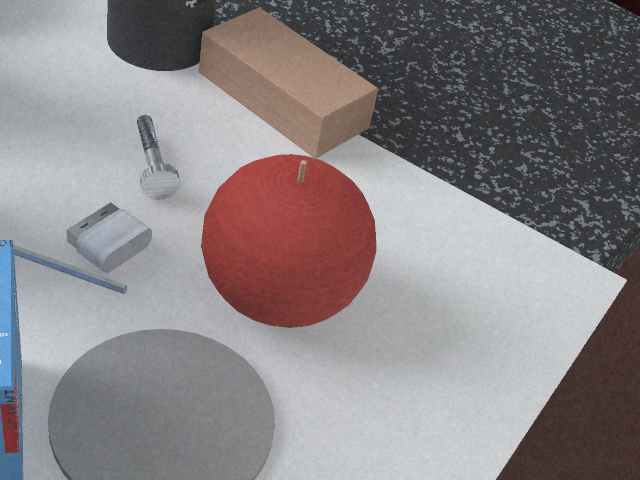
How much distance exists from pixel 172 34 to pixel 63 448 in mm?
255

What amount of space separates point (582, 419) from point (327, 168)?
119.0cm

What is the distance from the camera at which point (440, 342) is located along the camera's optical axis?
479mm

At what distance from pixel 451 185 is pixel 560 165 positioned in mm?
71

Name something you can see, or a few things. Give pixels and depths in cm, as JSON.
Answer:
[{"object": "bolt", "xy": [157, 173], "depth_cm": 50.4}]

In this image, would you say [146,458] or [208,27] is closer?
[146,458]

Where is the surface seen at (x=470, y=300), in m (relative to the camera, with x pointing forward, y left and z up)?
(0.501, -0.071, -0.029)

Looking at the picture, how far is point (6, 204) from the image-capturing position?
1.637 ft

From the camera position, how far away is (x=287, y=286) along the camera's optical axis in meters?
0.428

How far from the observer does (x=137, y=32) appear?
574mm

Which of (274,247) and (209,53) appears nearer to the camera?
(274,247)

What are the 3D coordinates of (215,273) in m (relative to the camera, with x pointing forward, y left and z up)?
(0.442, 0.044, -0.014)

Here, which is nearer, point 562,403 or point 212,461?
point 212,461

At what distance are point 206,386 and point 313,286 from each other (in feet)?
0.201

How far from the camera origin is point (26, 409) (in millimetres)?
421

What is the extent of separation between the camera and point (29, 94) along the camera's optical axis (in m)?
0.558

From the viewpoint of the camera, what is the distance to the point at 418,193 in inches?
21.63

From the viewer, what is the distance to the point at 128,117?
557mm
